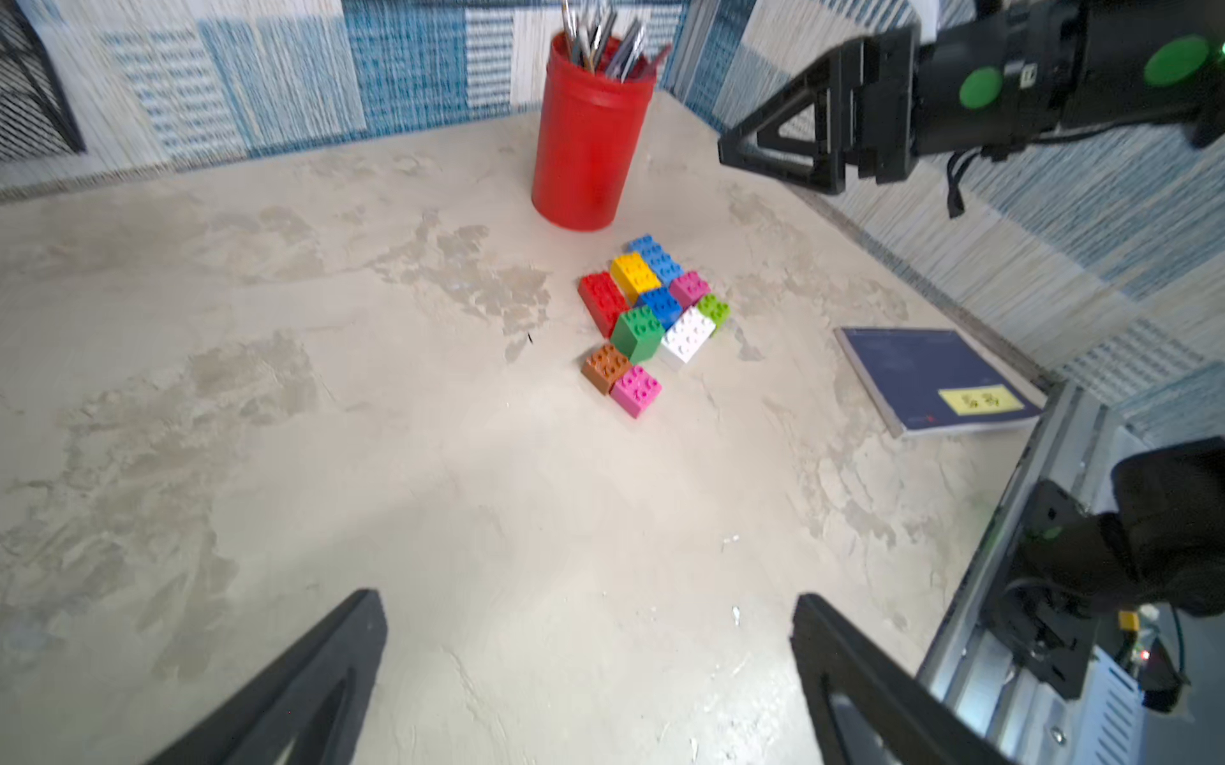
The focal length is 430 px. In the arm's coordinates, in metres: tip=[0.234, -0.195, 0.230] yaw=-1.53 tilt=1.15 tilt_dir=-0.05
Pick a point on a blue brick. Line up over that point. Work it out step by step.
Blue brick: pixel (661, 304)
Going straight down, the gripper lands at: (523, 689)
Offset right in the picture ~ 0.095 m
Offset up in the picture ~ 0.275 m
Picture right, in the arm's axes = (cos(yaw), sin(yaw)) = (cos(-1.53), sin(-1.53)) = (0.041, -0.999)
Picture up, in the arm's axes = (-sin(yaw), cos(yaw)) = (0.999, 0.041)
Move = offset right * picture right + offset up * picture up = 0.095 * (0.041, -0.999) + 0.275 * (0.999, 0.041) = (0.279, -0.084) m
New position = tip + move = (0.234, -0.195) + (0.279, -0.084) = (0.513, -0.279) m
Length of the move = sqrt(0.279**2 + (-0.084)**2) = 0.291 m
Lined up already (within 0.02 m)? 0.291 >= 0.02, so no
